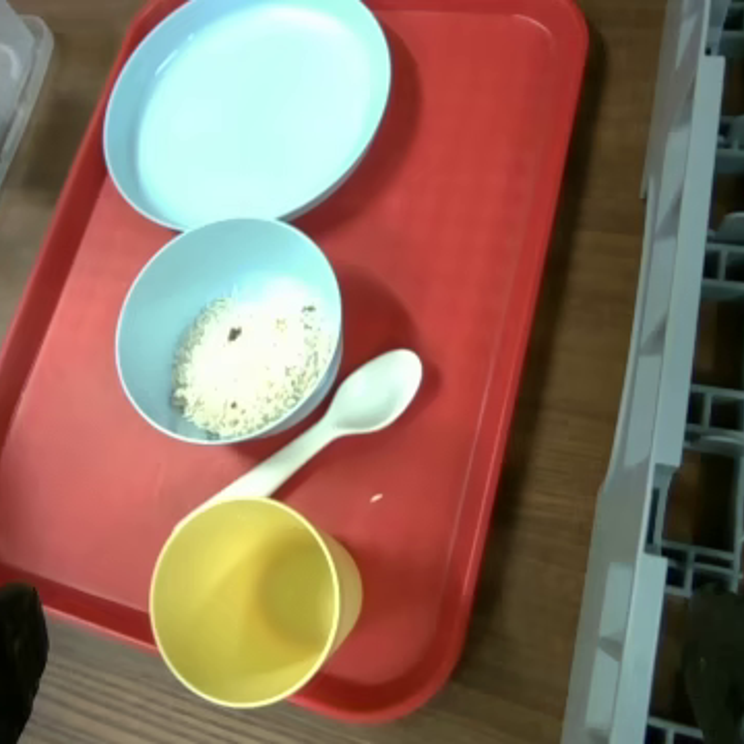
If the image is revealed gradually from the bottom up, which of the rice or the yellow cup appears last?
the rice
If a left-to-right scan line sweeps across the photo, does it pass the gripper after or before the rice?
after
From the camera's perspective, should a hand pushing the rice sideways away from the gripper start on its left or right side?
right
